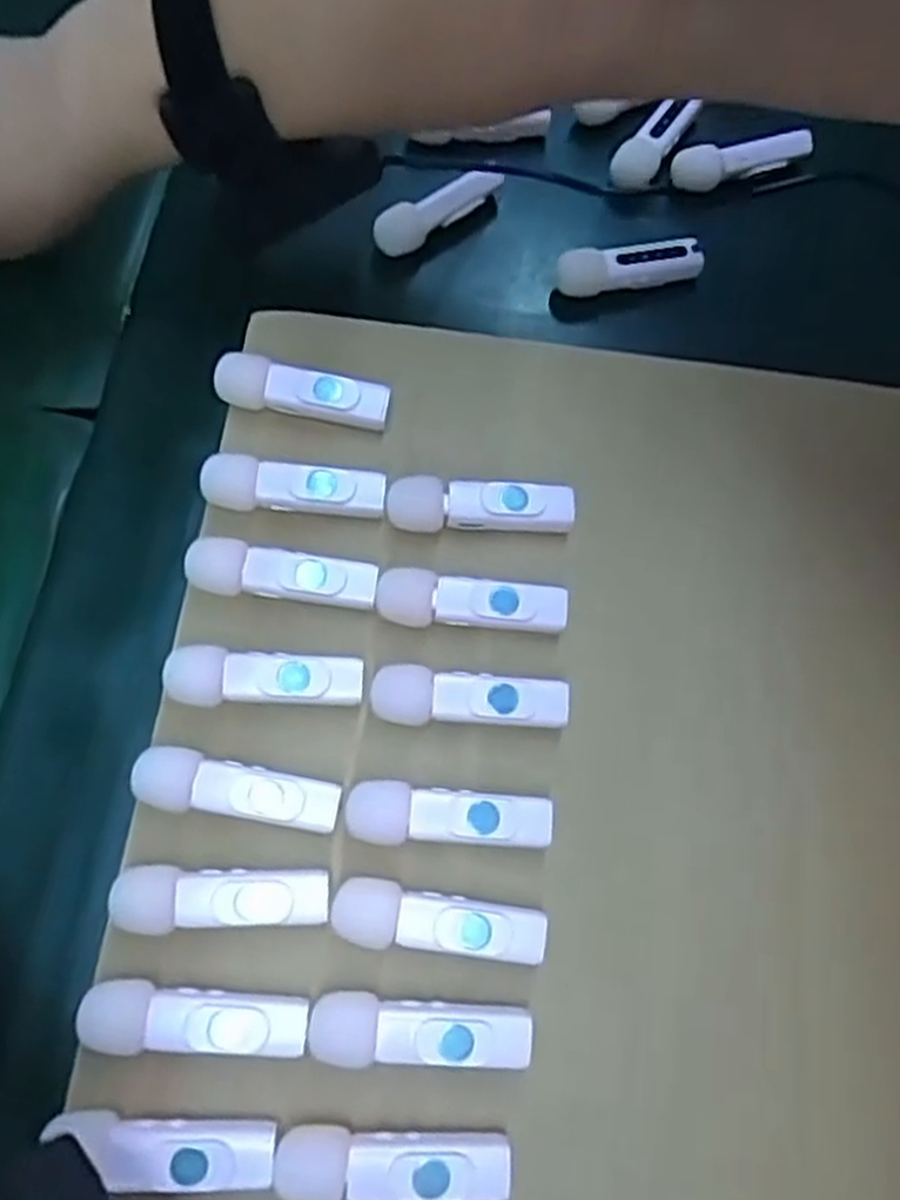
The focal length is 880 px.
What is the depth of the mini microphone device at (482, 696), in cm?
29.3
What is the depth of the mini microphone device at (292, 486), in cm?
31.5
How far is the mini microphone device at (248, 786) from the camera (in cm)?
27.6
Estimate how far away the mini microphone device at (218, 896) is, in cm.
26.7
